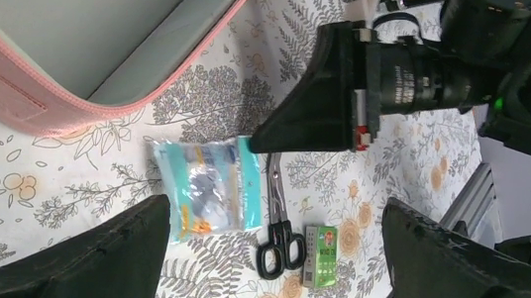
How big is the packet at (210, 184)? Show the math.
True size ≈ 6.9 cm
Endpoints: (204, 144), (219, 233)
Apparent size = √((219 - 204)² + (233 - 144)²) = 90 px
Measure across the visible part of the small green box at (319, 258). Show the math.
True size ≈ 5.8 cm
Endpoints: (319, 287), (321, 226)
Apparent size = √((321 - 319)² + (287 - 226)²) = 61 px
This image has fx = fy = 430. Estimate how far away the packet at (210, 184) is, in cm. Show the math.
Depth = focal length · true size / apparent size = 430 · 6.9 / 90 = 33.0 cm
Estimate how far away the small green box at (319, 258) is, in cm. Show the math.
Depth = focal length · true size / apparent size = 430 · 5.8 / 61 = 40.9 cm
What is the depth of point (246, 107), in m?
0.37
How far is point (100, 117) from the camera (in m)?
0.19
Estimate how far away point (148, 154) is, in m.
0.30
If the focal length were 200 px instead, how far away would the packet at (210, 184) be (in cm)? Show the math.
Depth = focal length · true size / apparent size = 200 · 6.9 / 90 = 15.3 cm
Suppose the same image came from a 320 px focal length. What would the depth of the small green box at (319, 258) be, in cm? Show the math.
Depth = focal length · true size / apparent size = 320 · 5.8 / 61 = 30.4 cm
